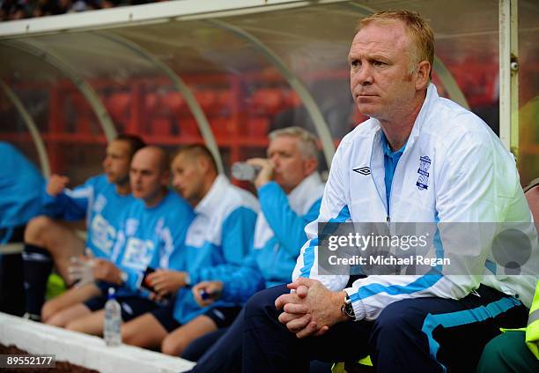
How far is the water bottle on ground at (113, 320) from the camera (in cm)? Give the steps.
Opposite edges: (112, 287), (111, 346)
True size ≈ 32.9 cm
Size in pixels = √((112 − 111)² + (346 − 287)²) = 59 px
Focal length ≈ 1670 px
Depth = focal length × true size ÷ size in pixels = 1670 × 32.9 ÷ 59 = 931.2 cm
